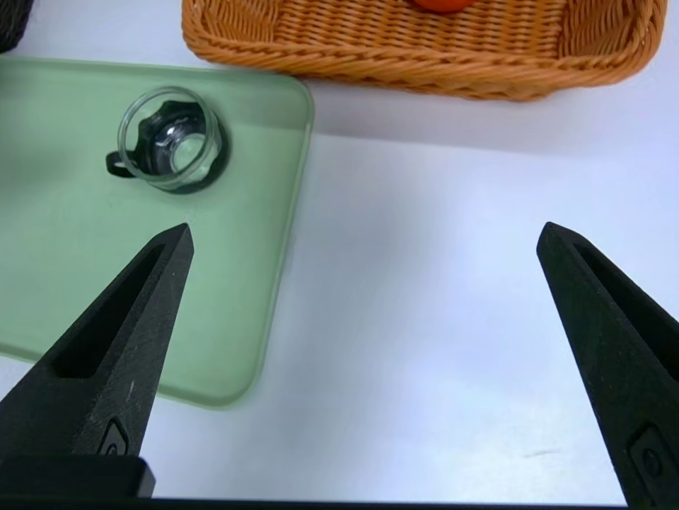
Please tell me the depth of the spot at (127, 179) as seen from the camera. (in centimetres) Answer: 39.1
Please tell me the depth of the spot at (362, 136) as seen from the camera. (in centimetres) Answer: 36.7
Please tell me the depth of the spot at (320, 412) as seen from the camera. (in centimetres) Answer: 33.1
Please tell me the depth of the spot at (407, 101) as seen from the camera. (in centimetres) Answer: 36.7
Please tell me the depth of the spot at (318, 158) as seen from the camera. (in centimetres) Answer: 36.9
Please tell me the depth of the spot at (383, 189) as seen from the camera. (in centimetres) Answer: 35.6
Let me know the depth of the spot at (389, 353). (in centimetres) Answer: 33.2
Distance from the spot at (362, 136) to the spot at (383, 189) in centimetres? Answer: 4.8
